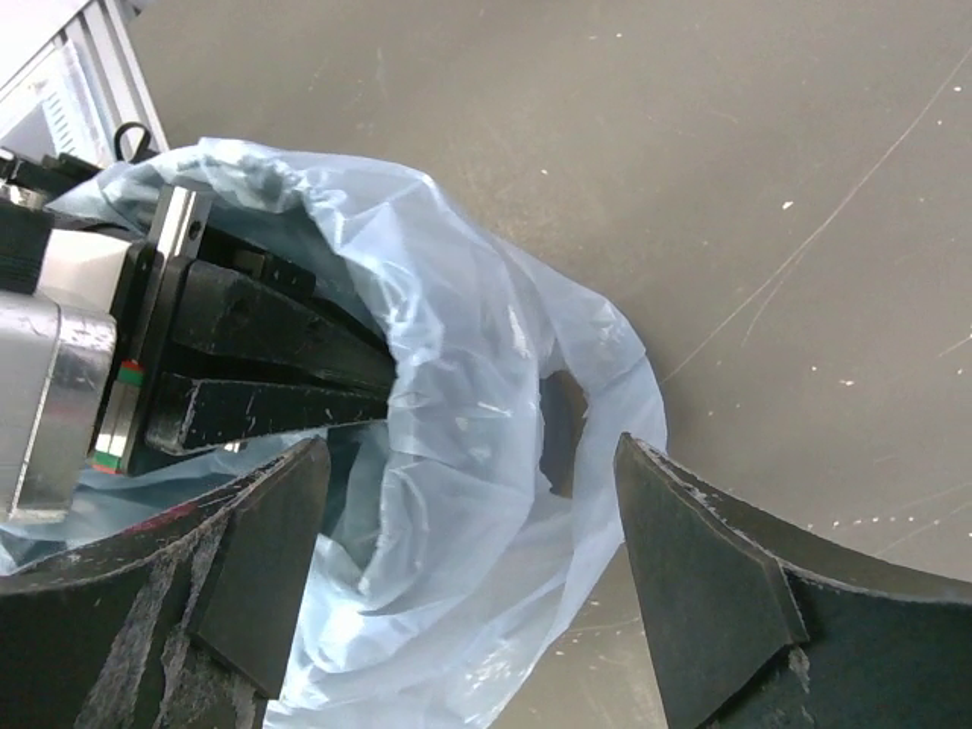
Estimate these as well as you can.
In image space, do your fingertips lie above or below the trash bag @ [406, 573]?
above

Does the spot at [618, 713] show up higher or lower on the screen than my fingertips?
lower

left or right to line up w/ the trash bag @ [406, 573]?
left

